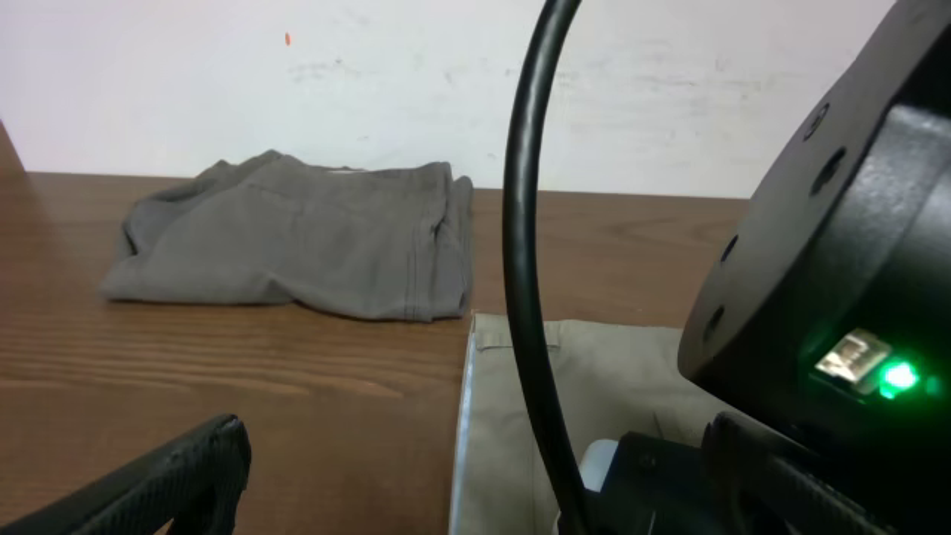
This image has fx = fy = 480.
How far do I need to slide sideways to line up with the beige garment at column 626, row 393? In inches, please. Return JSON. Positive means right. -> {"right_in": 4.0}
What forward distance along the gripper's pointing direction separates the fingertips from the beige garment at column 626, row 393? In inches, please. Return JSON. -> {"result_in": 7.4}
